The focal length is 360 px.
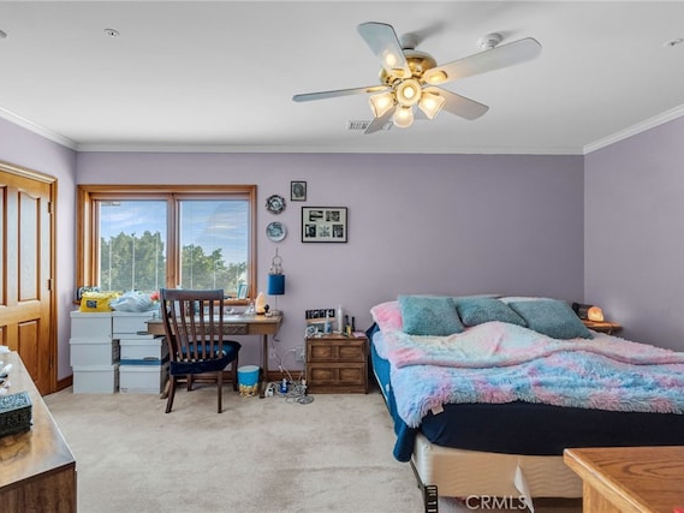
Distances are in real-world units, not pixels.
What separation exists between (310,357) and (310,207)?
5.12 feet

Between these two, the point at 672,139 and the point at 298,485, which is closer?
the point at 298,485

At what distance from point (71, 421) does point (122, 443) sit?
0.69 m

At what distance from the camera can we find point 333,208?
384 cm

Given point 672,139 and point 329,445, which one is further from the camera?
point 672,139

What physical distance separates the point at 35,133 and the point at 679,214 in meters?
5.55

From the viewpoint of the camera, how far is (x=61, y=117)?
2954 millimetres

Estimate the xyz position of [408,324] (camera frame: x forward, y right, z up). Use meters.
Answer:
(3.07, 0.56, -0.59)

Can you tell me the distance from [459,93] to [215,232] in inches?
109

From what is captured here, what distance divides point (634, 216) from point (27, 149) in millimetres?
5500

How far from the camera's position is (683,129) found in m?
2.93

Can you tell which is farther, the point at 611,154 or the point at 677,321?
the point at 611,154

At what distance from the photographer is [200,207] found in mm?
3912

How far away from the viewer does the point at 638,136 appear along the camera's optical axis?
3.32 metres

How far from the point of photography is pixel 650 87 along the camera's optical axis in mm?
2550

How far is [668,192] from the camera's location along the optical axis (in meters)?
3.04

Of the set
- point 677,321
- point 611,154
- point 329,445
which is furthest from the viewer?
point 611,154

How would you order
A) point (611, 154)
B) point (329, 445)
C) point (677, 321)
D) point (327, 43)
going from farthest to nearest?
point (611, 154) → point (677, 321) → point (329, 445) → point (327, 43)

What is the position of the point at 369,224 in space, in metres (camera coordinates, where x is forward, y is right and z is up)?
(3.87, 0.29, 0.35)

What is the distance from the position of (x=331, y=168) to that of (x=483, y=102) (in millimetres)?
1648

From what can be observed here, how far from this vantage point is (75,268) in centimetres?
368

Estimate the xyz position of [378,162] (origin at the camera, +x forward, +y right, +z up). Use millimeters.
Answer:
(3877, 385, 1014)

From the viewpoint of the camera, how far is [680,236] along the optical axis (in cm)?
295
